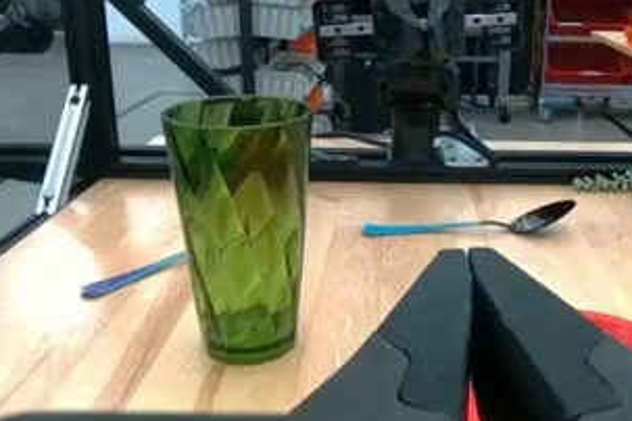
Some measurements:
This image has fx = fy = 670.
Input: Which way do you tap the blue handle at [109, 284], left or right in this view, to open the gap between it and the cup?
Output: left
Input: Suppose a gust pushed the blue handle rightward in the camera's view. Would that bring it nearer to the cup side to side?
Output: yes
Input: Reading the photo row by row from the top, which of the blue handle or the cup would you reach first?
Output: the cup
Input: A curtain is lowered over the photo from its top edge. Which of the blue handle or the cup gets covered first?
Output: the cup
